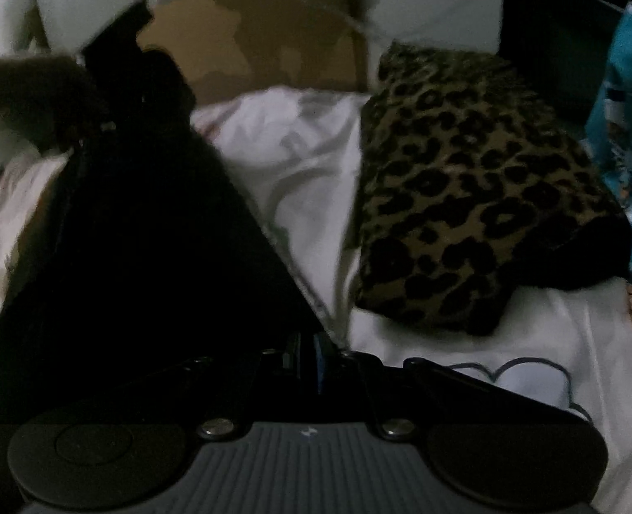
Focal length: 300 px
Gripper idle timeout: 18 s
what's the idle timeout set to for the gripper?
18 s
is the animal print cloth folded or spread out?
It's folded into a compact bundle.
How far away from the viewer does point (300,251) sit (cm)?
Close to 21.3 cm.
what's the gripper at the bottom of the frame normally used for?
It's used for grasping and holding objects.
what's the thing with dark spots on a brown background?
It's a folded leopard-print cloth or garment.
